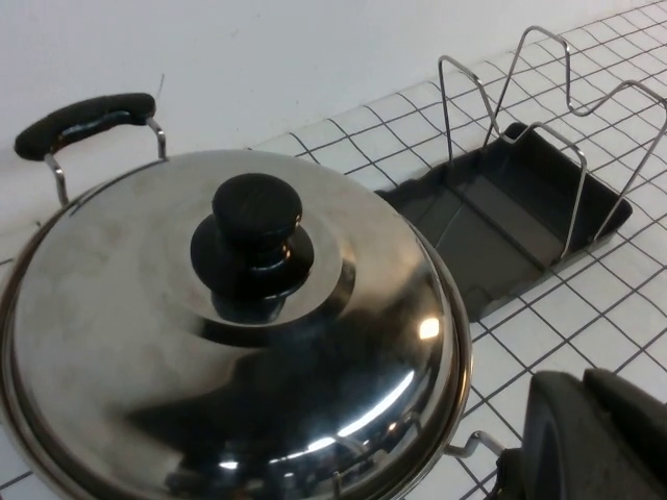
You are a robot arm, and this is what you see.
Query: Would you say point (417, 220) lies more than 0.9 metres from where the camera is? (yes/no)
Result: No.
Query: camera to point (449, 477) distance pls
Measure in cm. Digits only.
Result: 41.7
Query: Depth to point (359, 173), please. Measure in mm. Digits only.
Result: 639
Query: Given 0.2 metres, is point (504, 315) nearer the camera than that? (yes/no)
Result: No.
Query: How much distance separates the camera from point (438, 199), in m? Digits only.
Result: 0.617
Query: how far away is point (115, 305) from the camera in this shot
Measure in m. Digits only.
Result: 0.270
